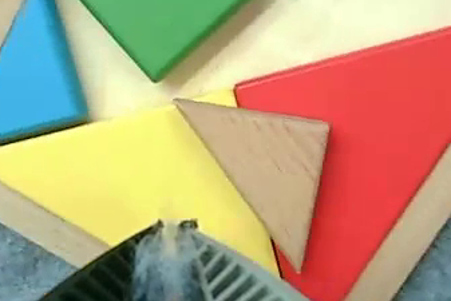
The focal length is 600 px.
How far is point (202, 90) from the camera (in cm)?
14.6
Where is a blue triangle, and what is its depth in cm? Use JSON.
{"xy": [31, 94], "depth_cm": 14.7}
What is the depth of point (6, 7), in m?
0.145
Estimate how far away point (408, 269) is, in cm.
14.3
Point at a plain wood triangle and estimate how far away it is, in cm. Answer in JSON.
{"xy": [269, 154], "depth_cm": 14.1}
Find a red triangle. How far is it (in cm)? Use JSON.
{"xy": [395, 101], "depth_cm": 13.6}
